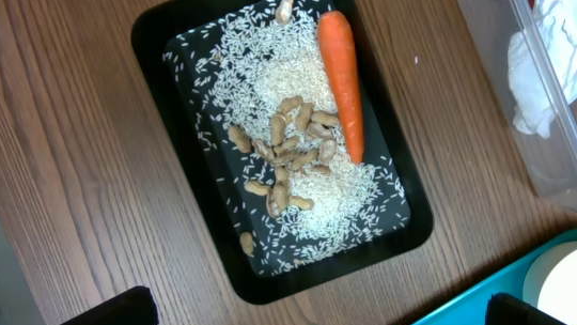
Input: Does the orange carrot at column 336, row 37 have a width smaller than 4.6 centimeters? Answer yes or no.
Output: yes
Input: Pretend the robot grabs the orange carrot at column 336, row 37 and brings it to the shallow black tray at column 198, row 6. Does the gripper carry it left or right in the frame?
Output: left
